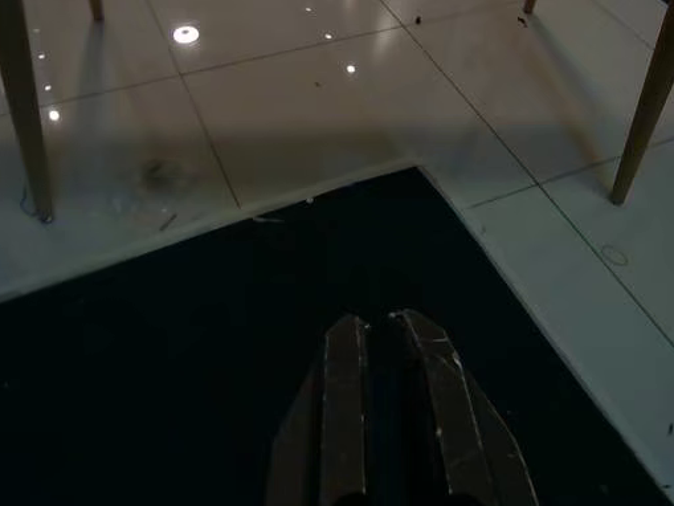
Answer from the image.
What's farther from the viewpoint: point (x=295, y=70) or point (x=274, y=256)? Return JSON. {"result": "point (x=295, y=70)"}
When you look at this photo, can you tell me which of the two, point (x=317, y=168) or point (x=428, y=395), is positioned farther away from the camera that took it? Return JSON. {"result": "point (x=317, y=168)"}
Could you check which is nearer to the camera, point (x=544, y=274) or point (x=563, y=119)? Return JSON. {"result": "point (x=544, y=274)"}
